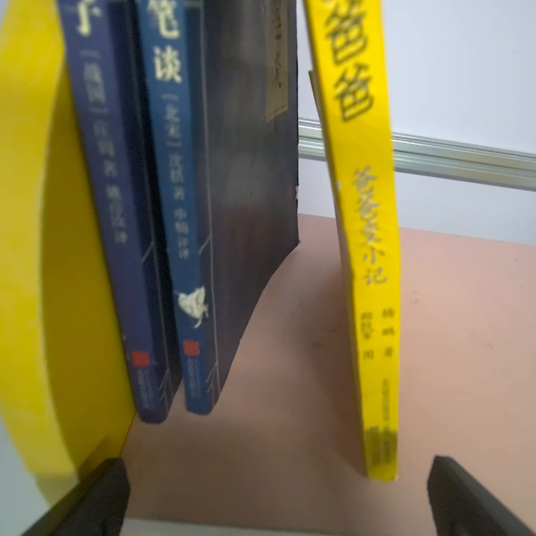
Operator: hand lined up w/ the navy spines at x=154, y=197 to within 31 millimeters?
Robot: no
Operator: What is the depth gap between the gripper fingertips and the navy spines at x=154, y=197, along the approach direction only?
Robot: 22 millimeters
